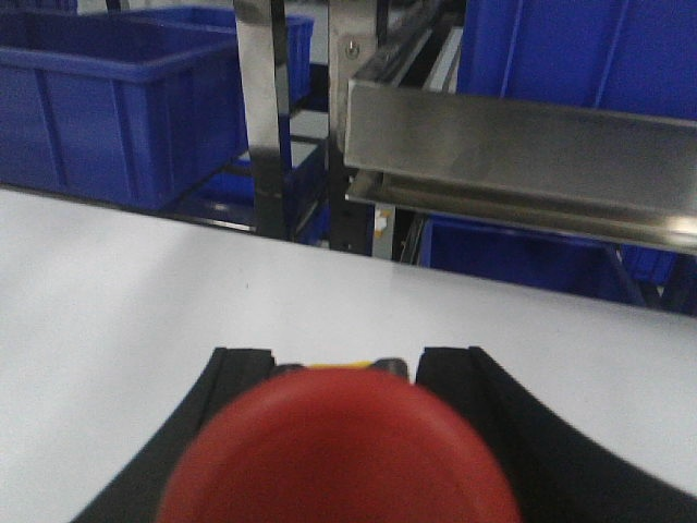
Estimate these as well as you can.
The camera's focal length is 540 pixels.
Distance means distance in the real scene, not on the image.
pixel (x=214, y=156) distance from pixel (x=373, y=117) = 16 inches
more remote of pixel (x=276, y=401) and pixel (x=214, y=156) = Pixel (x=214, y=156)
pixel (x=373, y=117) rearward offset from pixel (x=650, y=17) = 3 inches
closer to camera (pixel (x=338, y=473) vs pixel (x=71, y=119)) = Pixel (x=338, y=473)
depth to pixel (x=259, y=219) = 26 inches
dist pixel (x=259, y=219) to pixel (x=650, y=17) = 18 inches
